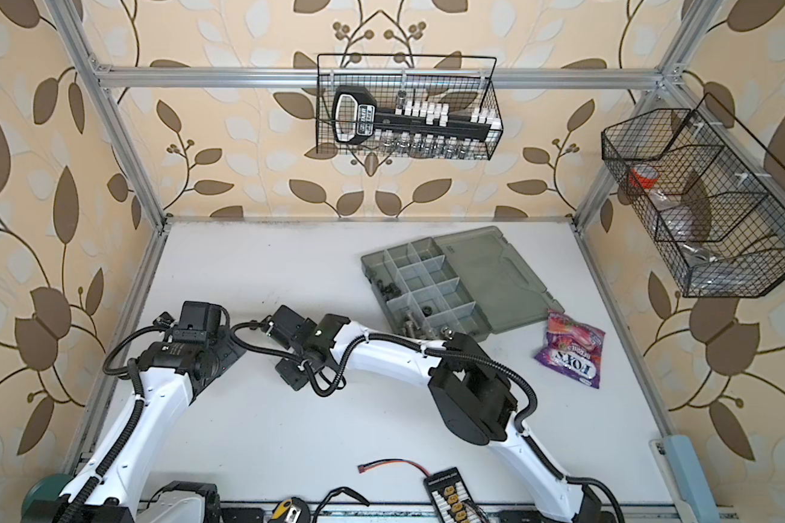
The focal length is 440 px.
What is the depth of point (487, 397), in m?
0.585
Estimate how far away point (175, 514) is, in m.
0.579
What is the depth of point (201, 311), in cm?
65.6
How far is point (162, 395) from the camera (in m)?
0.529
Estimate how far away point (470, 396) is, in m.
0.566
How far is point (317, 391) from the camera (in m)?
0.654
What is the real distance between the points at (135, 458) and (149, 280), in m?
0.740
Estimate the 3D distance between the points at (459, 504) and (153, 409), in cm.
54.7
